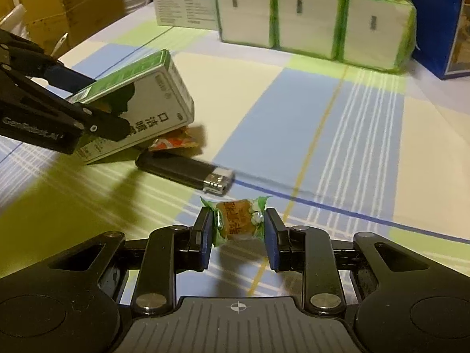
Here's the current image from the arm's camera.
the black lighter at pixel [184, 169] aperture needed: 23 mm
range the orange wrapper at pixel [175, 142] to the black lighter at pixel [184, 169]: 25 mm
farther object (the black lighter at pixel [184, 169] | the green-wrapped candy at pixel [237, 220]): the black lighter
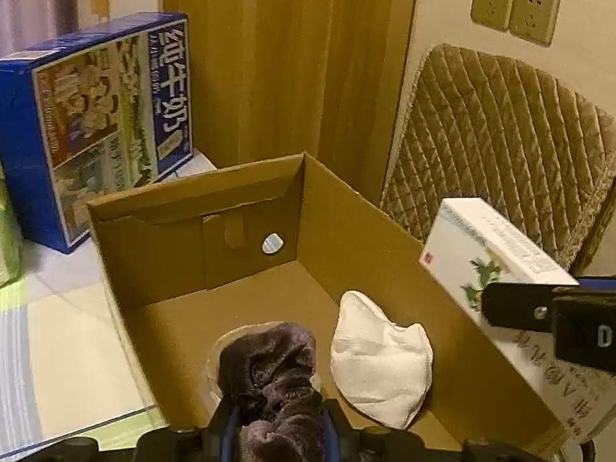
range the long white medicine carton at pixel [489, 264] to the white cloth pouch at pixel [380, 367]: 172 mm
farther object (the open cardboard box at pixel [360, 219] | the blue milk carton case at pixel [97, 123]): the blue milk carton case
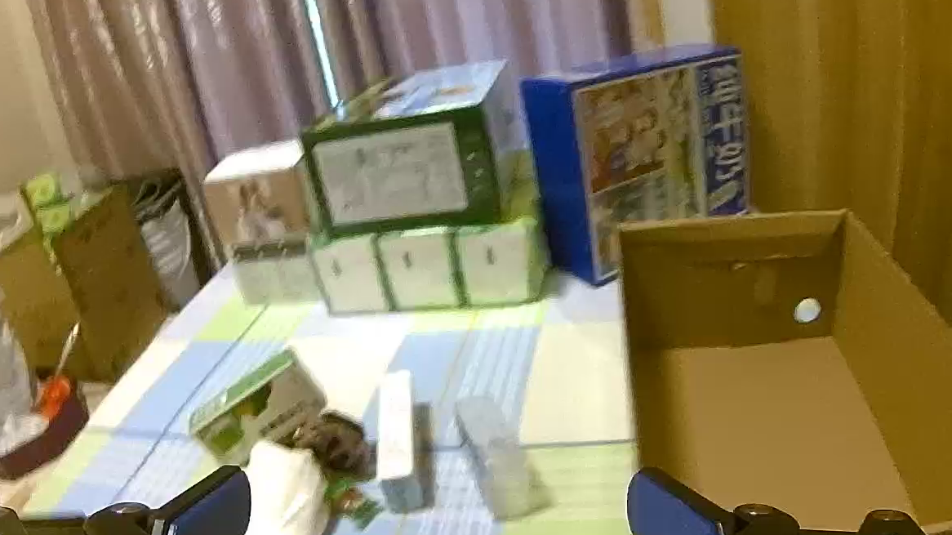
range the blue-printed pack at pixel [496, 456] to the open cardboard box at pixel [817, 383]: 294 mm
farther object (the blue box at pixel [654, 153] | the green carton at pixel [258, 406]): the blue box
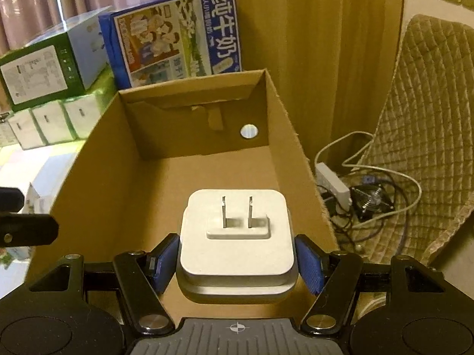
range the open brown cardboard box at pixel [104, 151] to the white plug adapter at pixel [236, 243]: 258 mm
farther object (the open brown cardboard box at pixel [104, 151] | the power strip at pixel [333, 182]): the power strip
